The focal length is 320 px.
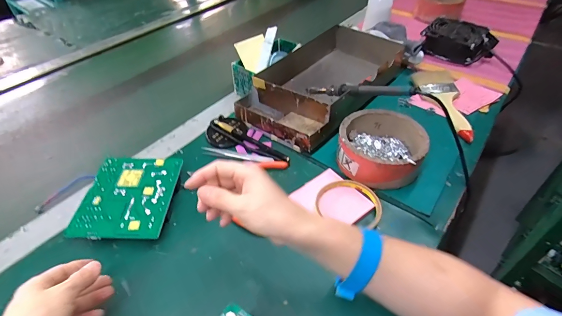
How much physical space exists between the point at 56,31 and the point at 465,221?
1707 mm

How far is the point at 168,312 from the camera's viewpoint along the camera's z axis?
1.120 ft

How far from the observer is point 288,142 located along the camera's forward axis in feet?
1.649

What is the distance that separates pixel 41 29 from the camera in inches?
34.93

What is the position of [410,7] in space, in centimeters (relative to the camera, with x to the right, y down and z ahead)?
(37.1, -42.9, 90.7)

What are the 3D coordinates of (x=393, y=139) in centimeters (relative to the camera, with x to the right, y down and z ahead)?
(17.8, -3.0, 50.4)

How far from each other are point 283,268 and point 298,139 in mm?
198

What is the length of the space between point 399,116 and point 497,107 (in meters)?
0.231

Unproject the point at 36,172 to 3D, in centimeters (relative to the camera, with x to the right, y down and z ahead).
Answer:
(-37.9, 2.3, 49.4)

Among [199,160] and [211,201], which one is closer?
[211,201]

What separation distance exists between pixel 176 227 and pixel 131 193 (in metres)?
0.078

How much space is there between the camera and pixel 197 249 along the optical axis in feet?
1.284

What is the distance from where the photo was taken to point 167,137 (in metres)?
0.539

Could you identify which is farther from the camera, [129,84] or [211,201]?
[129,84]

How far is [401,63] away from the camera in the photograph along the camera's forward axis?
2.141 feet

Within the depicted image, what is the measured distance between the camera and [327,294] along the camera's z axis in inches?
13.52

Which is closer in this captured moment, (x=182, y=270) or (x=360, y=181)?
(x=182, y=270)

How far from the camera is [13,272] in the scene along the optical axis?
0.366m

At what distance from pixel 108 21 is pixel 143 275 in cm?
84.7

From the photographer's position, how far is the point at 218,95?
2.093 feet

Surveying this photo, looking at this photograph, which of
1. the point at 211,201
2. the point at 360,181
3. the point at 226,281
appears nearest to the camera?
the point at 211,201

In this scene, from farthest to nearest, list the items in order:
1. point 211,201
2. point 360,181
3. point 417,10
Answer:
1. point 417,10
2. point 360,181
3. point 211,201

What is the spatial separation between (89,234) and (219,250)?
15.8 centimetres
